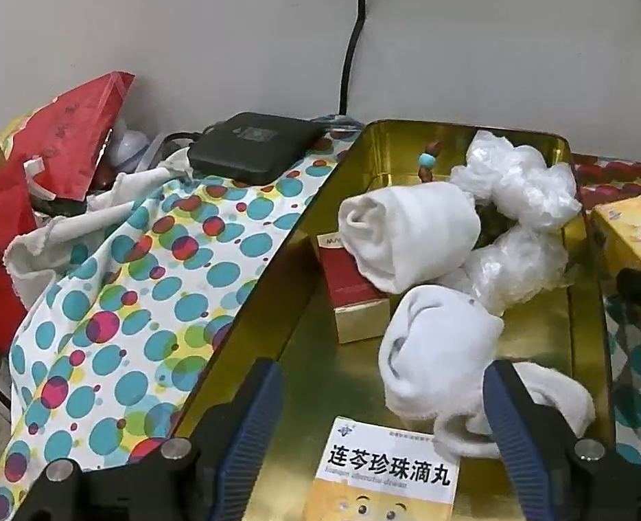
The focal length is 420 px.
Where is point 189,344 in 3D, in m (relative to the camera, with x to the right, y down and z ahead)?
(-0.081, 0.050, 0.246)

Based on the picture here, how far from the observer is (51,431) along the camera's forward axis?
0.206 metres

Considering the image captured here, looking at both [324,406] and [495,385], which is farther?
[324,406]

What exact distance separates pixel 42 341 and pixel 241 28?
351 mm

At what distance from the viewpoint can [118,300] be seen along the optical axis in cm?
28.0

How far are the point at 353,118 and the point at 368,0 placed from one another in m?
0.126

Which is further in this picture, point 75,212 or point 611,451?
point 75,212

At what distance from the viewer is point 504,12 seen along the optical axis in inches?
11.45

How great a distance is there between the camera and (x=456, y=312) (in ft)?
0.536

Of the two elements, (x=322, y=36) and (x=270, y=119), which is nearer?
(x=322, y=36)

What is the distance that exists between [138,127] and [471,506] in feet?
1.871

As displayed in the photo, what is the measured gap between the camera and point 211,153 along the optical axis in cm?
38.5

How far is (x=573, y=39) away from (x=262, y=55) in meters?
0.306

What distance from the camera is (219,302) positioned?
0.882 ft

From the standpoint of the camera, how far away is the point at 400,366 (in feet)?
0.522

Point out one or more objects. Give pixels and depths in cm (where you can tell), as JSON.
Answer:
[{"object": "black box", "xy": [251, 144], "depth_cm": 38.7}, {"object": "gold tin tray", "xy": [279, 348]}]

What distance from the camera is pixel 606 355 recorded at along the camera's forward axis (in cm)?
13.4

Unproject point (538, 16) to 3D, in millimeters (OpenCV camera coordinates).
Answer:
(179, -210, 280)
